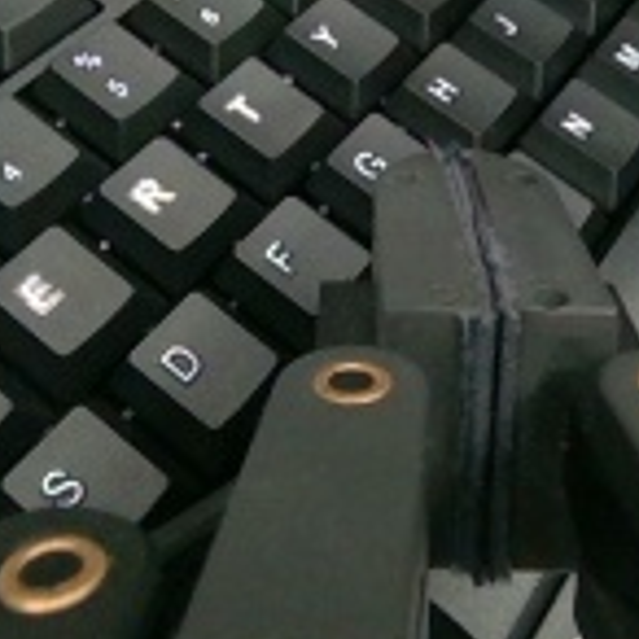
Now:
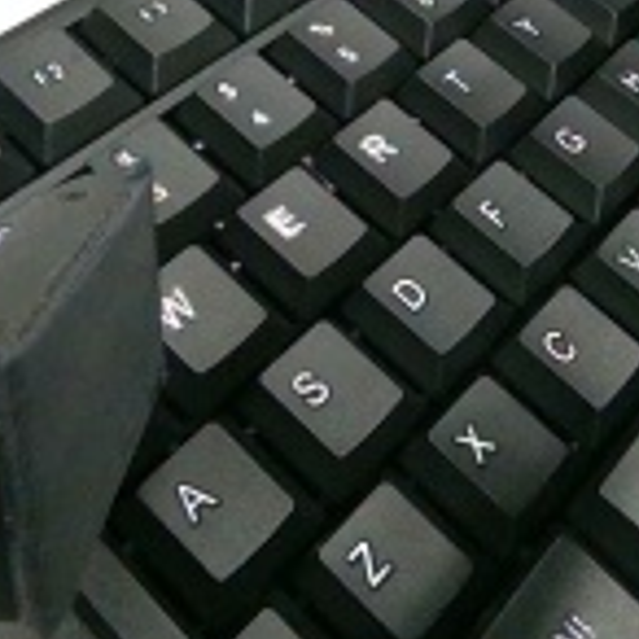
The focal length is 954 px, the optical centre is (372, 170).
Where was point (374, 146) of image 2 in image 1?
[146, 193]
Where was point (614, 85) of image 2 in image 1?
[421, 94]
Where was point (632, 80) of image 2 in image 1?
[440, 89]
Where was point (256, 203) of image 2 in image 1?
[5, 273]
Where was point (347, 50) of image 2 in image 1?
[118, 83]
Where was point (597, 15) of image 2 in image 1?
[405, 17]
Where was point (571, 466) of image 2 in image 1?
hidden
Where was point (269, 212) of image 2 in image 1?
[19, 283]
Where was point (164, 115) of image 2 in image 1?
out of view
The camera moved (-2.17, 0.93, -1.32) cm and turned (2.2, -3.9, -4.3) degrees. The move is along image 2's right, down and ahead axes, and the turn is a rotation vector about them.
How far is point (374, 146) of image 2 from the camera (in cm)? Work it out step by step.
Match in image 1: (146, 193)
Lens distortion: small
Without the rotation = (146, 193) rotated by (-2.2, 3.9, 4.3) degrees = (211, 215)
Parallax in x = 211 - 374 = -163 px
Pixels from centre = 211 - 372 = -161 px
Depth = (focal length * move right - pixels from centre * move ahead) / parallax = (954 * (-2.17) - (-161) * (-1.32)) / (-163) = (-2070.18 - 212.52) / (-163) = -2282.7 / (-163) = 14.0 cm
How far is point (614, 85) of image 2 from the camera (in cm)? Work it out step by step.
Match in image 1: (421, 94)
Lens distortion: small
Without the rotation = (421, 94) rotated by (-2.2, 3.9, 4.3) degrees = (490, 137)
Parallax in x = 490 - 614 = -124 px
Pixels from centre = 490 - 372 = 118 px
Depth = (focal length * move right - pixels from centre * move ahead) / parallax = (954 * (-2.17) - 118 * (-1.32)) / (-124) = (-2070.18 - (-155.76)) / (-124) = -1914.42 / (-124) = 15.4 cm
